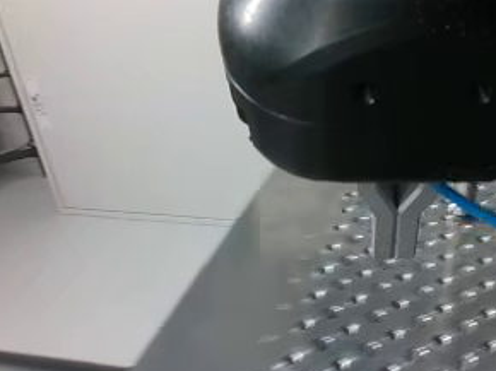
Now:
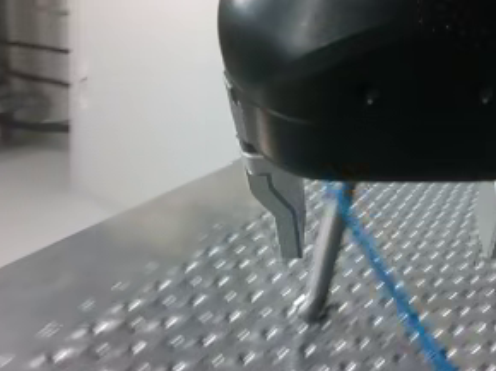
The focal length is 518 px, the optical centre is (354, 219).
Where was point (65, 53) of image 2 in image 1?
[2, 77]
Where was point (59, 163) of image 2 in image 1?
[37, 190]
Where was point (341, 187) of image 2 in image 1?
hidden
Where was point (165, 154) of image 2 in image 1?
[143, 147]
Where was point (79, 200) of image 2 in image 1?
[71, 218]
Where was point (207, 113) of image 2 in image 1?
[173, 94]
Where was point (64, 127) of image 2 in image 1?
[27, 151]
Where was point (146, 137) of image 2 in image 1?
[118, 136]
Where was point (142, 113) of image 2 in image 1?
[107, 113]
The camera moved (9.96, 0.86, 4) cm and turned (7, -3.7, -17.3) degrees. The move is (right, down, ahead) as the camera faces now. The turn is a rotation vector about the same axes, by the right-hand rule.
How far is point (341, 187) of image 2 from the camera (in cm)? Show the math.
Match in image 1: hidden, so can't triangulate
Depth ≈ 23.0 cm
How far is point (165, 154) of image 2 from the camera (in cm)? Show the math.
Match in image 1: (143, 147)
Lens distortion: small
Corrected for the turn = (143, 147) rotated by (-7, 3.7, 17.3) degrees = (204, 159)
Disparity in x = 204 − 165 = 39 px
Pixels from centre = 204 − 354 = -150 px
Depth = (focal length × move right − pixels from centre × move ahead) / disparity = (518 × 9.96 − (-150) × 4) / 39 = (5159.28 − (-600)) / 39 = 5759.28 / 39 = 147.7 cm
